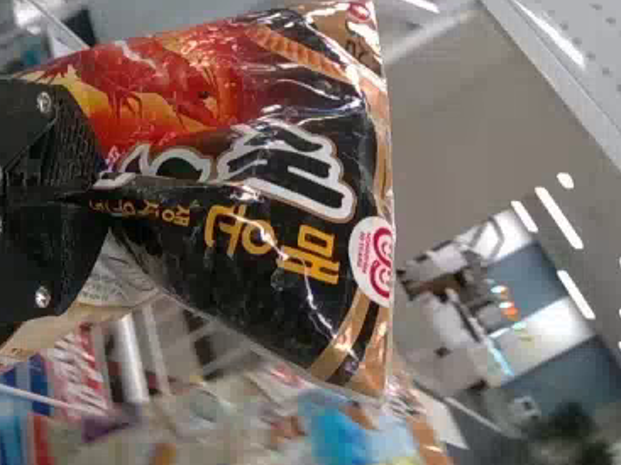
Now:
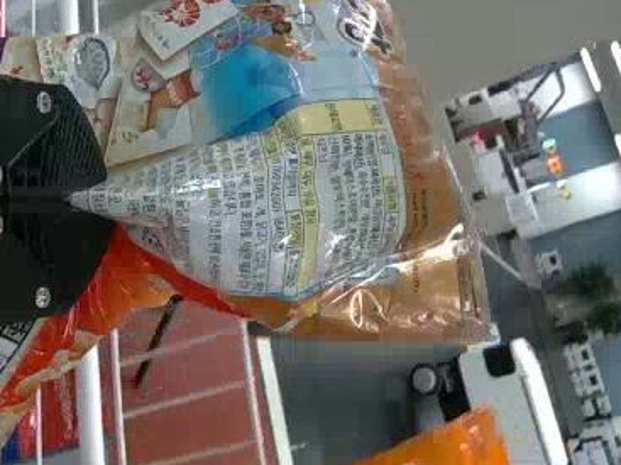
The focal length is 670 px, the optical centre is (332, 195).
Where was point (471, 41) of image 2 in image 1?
[416, 208]
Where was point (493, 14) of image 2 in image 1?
[432, 181]
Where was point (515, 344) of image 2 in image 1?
out of view
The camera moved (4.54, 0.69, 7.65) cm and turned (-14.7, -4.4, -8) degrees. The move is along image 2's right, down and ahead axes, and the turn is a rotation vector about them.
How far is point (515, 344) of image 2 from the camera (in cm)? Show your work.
Match in image 1: out of view, so can't triangulate
Depth by eye ≈ 352.9 cm
